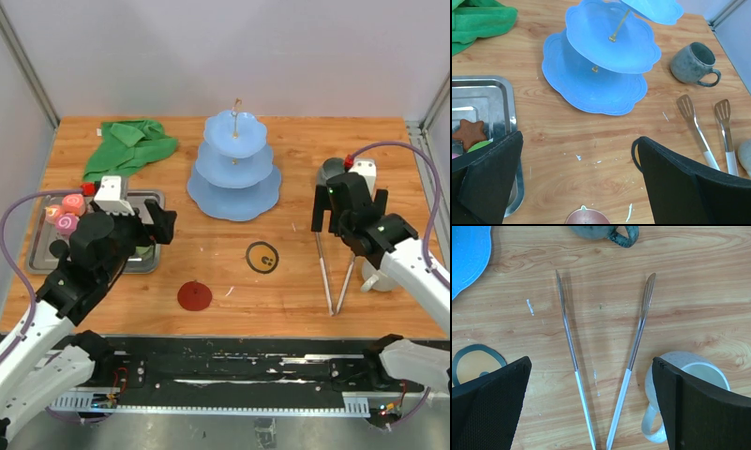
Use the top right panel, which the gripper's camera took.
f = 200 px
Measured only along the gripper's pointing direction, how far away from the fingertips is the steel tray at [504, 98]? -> 7.5 in from the fingertips.
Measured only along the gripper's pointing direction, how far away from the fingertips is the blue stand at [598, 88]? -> 10.4 in from the fingertips.
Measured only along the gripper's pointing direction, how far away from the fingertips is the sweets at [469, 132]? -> 4.1 in from the fingertips.
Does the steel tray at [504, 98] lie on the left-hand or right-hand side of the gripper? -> Left, no doubt.
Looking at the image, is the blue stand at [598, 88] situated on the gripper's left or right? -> Easy: right.
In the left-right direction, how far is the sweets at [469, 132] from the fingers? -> Something like 7.3 in to the left.
